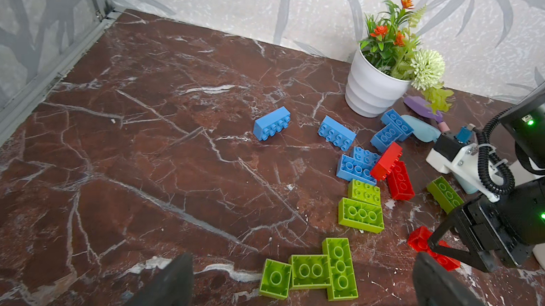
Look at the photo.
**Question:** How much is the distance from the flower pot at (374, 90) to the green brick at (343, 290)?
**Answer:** 313 millimetres

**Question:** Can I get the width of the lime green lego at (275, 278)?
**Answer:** 32 millimetres

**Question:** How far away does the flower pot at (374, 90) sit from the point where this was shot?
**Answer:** 457 millimetres

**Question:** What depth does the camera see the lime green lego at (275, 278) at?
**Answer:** 281 millimetres

